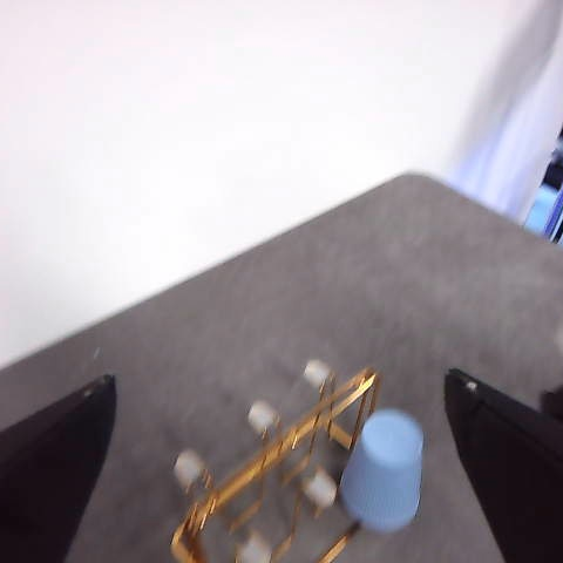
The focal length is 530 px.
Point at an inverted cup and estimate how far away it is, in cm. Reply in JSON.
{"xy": [382, 472], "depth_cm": 49.4}
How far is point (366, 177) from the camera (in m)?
1.070
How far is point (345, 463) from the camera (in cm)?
65.3
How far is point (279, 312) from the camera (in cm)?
83.6
